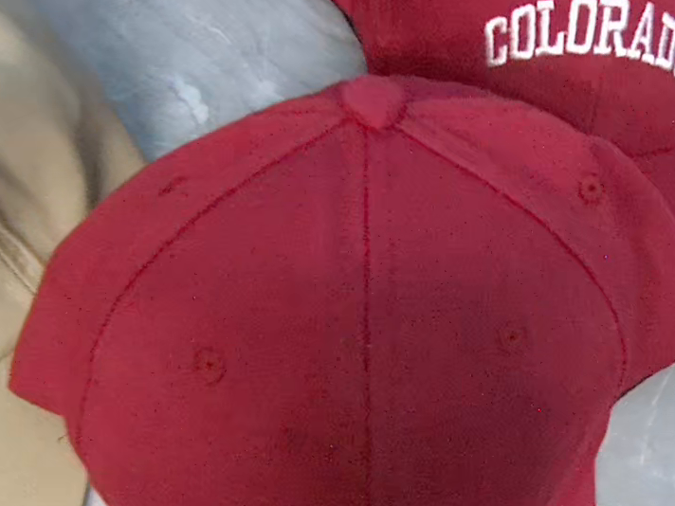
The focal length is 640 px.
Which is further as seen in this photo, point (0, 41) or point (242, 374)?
point (0, 41)

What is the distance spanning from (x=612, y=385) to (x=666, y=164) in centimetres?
12.5

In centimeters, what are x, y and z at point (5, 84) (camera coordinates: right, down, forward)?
(-10.3, -4.8, 24.5)

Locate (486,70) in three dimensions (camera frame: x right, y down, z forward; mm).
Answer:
(57, -62, 242)

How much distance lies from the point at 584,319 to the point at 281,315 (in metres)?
0.07

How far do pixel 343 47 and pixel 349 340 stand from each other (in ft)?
0.66

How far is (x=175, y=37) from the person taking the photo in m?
0.33

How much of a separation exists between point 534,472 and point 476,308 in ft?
0.15

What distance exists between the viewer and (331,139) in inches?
6.61

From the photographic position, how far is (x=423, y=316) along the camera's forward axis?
0.14m

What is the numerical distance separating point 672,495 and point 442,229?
6.22 inches

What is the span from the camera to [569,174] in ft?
0.54

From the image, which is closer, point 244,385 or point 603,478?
point 244,385

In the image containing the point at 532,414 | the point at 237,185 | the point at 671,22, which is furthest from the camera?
the point at 671,22

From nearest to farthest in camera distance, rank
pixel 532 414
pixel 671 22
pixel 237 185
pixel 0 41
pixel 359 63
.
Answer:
1. pixel 532 414
2. pixel 237 185
3. pixel 671 22
4. pixel 0 41
5. pixel 359 63

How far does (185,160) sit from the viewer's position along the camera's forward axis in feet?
0.62

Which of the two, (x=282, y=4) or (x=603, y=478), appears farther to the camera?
(x=282, y=4)

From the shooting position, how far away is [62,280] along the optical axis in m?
0.20

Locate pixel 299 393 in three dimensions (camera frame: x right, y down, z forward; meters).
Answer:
(-0.008, 0.031, 0.151)

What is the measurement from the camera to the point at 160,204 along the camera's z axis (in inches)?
7.13

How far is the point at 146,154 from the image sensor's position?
0.30m

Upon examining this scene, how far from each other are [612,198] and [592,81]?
0.07 m

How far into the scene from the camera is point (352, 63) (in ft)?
1.03
